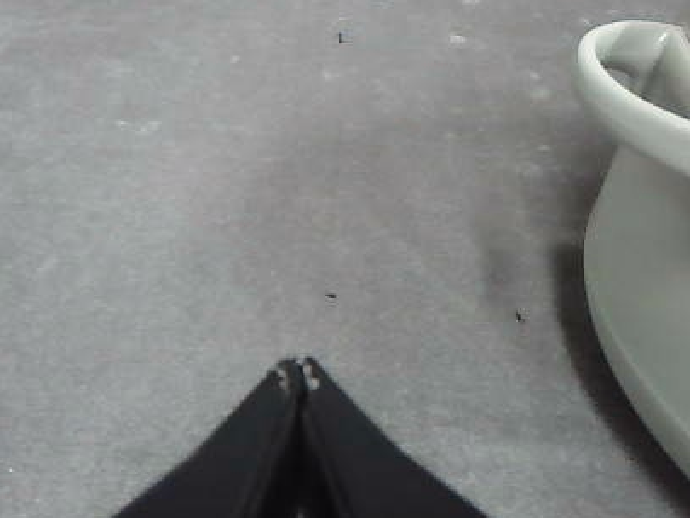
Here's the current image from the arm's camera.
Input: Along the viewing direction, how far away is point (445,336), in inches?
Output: 11.5 inches
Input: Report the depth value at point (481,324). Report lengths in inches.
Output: 11.8 inches
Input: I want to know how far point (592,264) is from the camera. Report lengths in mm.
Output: 265 millimeters
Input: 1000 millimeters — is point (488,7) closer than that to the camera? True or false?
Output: True
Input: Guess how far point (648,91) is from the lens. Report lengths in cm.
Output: 22.6 centimeters
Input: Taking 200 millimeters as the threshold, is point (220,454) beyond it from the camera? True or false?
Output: False
